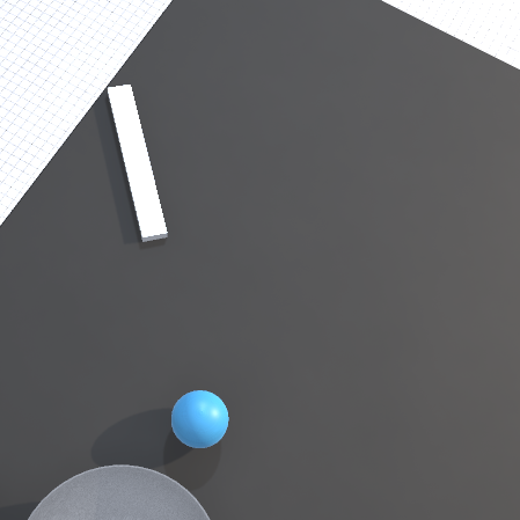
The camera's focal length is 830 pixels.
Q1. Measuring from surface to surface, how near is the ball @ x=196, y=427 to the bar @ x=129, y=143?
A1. 5.1 in.

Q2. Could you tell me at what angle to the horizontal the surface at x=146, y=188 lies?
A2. 0°.

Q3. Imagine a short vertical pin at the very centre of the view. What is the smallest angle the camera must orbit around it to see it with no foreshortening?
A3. 65°.

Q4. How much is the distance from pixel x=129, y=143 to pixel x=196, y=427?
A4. 9.6 in.

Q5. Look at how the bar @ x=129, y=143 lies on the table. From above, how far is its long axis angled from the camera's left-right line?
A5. 75°.

